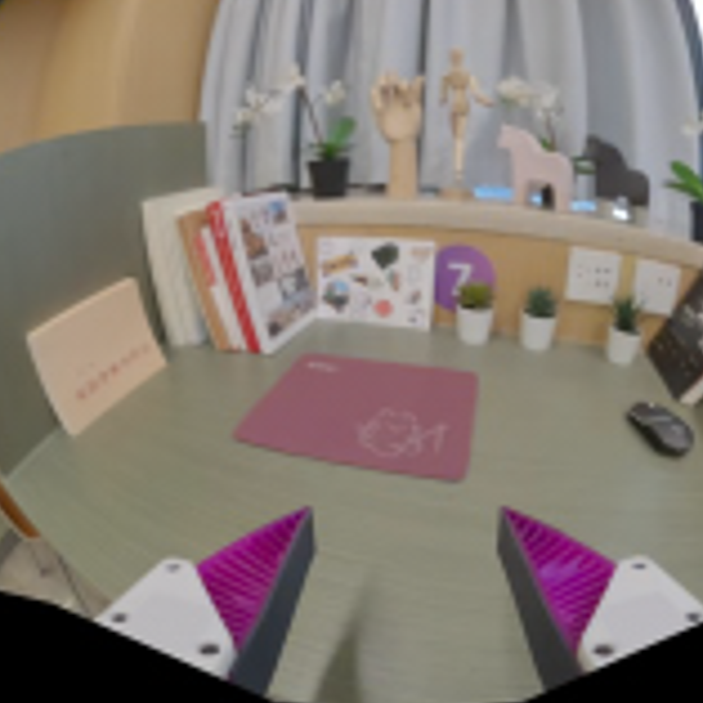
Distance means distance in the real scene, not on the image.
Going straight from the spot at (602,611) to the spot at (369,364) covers 0.500 m.
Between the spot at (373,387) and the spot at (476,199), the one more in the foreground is the spot at (373,387).
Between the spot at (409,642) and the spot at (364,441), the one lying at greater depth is the spot at (364,441).
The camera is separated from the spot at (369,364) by 0.561 m.
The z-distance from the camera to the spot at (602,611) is 0.064 m.
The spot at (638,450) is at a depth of 0.349 m.
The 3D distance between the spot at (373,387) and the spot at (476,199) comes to 0.431 m.
